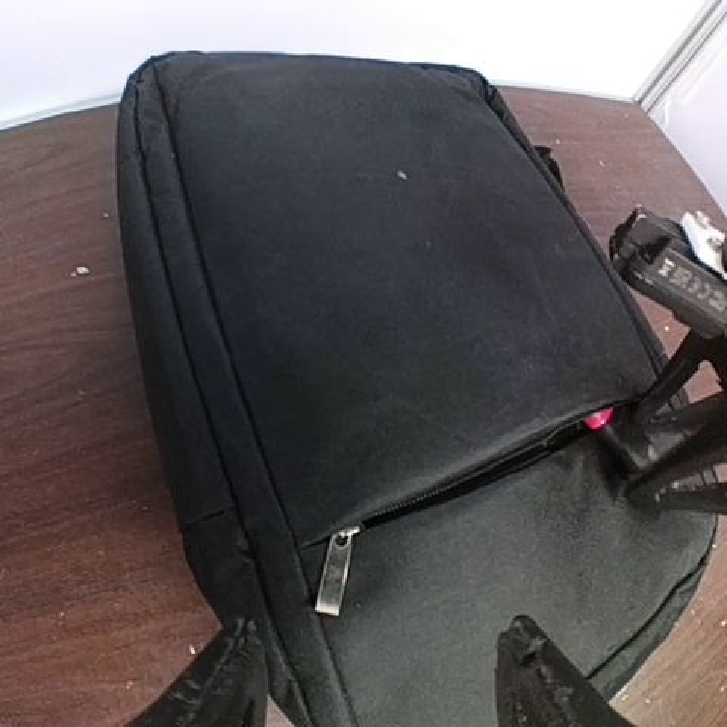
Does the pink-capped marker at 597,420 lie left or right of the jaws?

right

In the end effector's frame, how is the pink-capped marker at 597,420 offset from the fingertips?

103 mm to the right, 25 mm down, 137 mm forward

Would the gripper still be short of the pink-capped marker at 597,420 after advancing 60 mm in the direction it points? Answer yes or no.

yes

